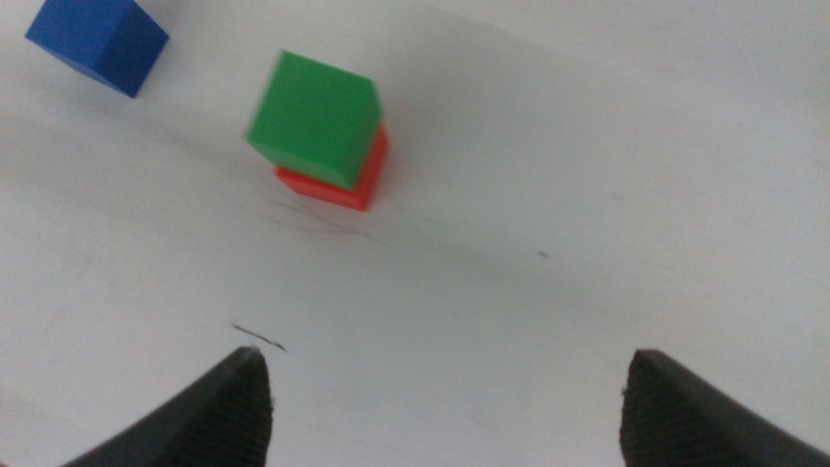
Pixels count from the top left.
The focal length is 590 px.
Determine the displacement, expressed in the gripper frame, that brings the fingertips to the blue cube @ column 105, row 38. I need it in mm. Count left and down and forward as positive.
(204, -57, 292)
How far away along the pointing direction is the green cube @ column 318, row 116 from the gripper fingertips in mm?
205
Should the end effector go left or right so it's aligned with the thin dark scratch @ column 235, row 324?
left
